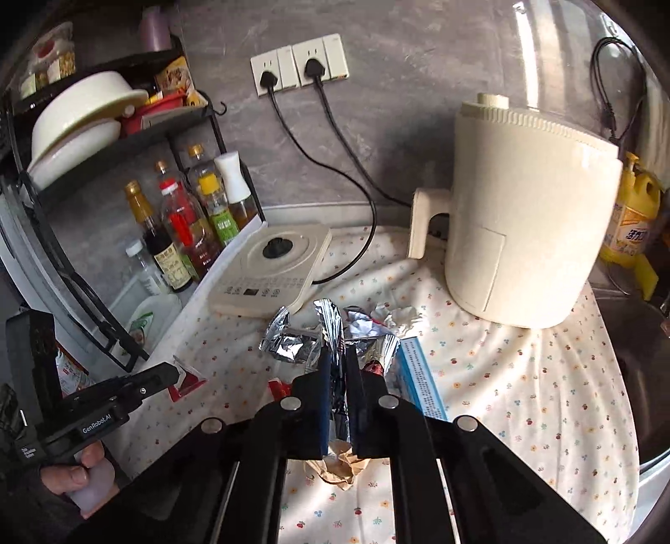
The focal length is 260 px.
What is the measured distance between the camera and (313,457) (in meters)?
0.06

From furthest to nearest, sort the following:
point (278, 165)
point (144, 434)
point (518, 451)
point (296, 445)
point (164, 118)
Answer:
point (278, 165)
point (164, 118)
point (144, 434)
point (518, 451)
point (296, 445)

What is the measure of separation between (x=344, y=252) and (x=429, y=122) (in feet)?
0.91

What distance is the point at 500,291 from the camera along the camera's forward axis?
0.25 m

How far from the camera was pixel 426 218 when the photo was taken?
1.091ft

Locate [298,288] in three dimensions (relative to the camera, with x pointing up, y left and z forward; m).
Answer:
(-0.024, 0.053, 0.367)

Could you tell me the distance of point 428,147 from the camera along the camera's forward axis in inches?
15.47

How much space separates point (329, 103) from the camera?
1.267 feet

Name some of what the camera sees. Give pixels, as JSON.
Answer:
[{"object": "silver foil bag", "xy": [333, 331]}]

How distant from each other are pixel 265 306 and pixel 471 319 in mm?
281

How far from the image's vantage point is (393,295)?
35.8 cm

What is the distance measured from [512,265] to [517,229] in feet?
0.14

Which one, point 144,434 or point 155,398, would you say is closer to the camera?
point 144,434

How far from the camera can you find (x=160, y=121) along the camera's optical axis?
0.30 meters

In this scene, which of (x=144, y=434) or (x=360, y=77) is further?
(x=360, y=77)

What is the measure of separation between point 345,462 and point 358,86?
0.51 m

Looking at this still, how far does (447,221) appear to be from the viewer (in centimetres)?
42.9

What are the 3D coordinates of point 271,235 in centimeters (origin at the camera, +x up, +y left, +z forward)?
(7.4, 12.6, 50.4)
